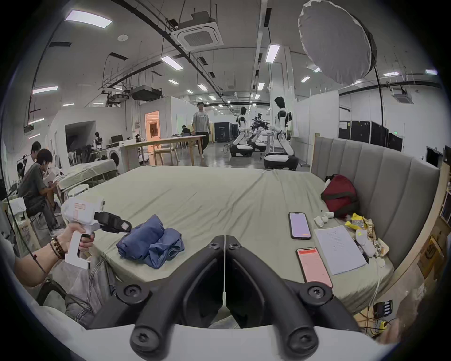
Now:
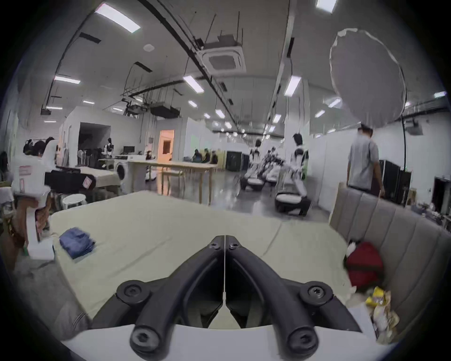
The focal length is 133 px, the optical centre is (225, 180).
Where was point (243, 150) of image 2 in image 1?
[231, 120]
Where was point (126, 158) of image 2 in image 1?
[118, 144]
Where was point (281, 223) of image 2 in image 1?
[265, 171]
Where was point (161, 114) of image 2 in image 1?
[143, 98]
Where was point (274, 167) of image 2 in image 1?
[262, 132]
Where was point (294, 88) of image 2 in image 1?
[274, 54]
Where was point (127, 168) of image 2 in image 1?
[120, 154]
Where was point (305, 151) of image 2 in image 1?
[288, 112]
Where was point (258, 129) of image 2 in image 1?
[243, 98]
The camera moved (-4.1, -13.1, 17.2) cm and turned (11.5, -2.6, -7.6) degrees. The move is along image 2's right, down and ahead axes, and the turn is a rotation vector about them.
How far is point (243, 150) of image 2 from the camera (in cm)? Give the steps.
Match in image 1: (231, 120)
Lens distortion: small
Without the rotation = (231, 120) rotated by (-11.5, 2.6, 7.6) degrees = (242, 151)
Shift in x = 242 - 243 = -1 px, too small to triangulate
Depth ≈ 820.9 cm
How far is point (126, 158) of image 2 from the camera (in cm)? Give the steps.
Match in image 1: (118, 144)
Lens distortion: too large to triangulate
Depth ≈ 230.0 cm
